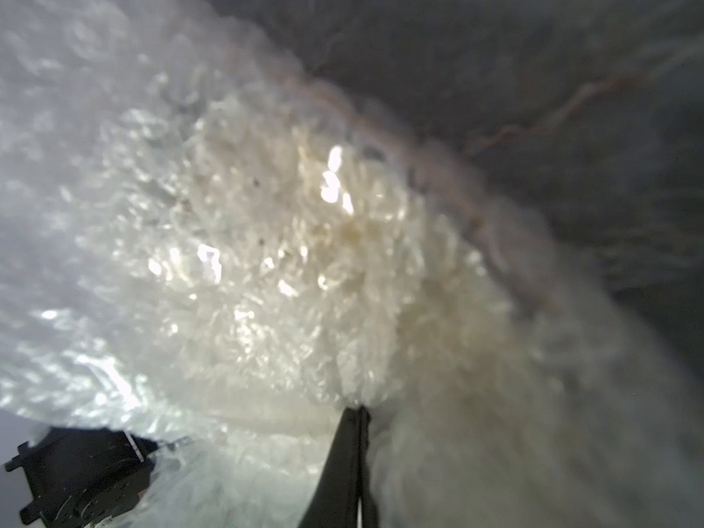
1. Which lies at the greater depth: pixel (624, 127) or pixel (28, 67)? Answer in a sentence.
As for pixel (624, 127) and pixel (28, 67), the farther away is pixel (28, 67).
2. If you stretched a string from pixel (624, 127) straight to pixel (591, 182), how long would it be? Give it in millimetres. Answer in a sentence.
The direct distance between pixel (624, 127) and pixel (591, 182) works out to 7 mm.
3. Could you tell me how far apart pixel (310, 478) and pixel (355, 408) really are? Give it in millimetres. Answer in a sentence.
The Euclidean distance from pixel (310, 478) to pixel (355, 408) measures 43 mm.
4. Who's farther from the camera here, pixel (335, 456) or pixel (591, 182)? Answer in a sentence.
Of pixel (335, 456) and pixel (591, 182), the one with the larger depth is pixel (335, 456).
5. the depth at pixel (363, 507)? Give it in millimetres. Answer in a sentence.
The range from the camera to pixel (363, 507) is 64 mm.
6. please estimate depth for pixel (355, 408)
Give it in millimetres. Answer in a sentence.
The distance from the camera to pixel (355, 408) is 83 mm.
